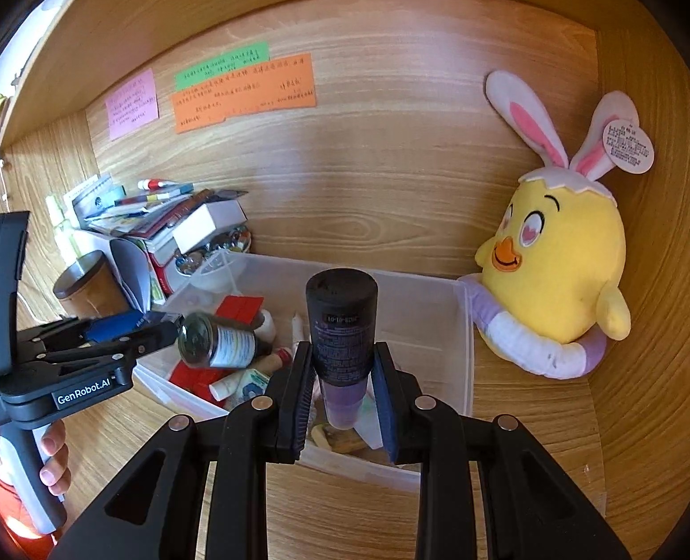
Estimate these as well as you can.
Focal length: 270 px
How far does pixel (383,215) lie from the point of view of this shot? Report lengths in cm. Somewhere near 31.1 cm.
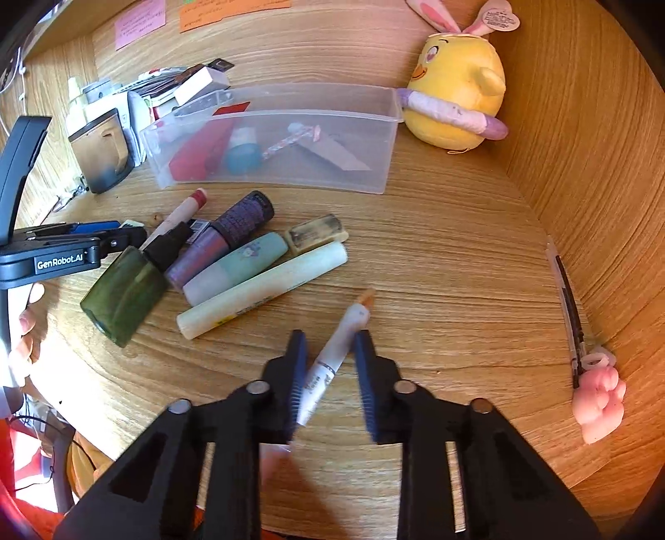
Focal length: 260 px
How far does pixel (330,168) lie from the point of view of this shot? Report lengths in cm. Somewhere near 20.3 cm.
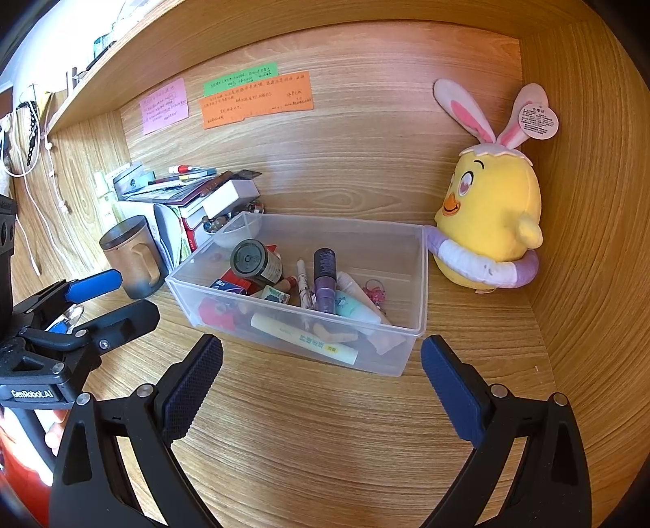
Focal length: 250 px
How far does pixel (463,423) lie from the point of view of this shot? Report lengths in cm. Somewhere near 6.2 cm.
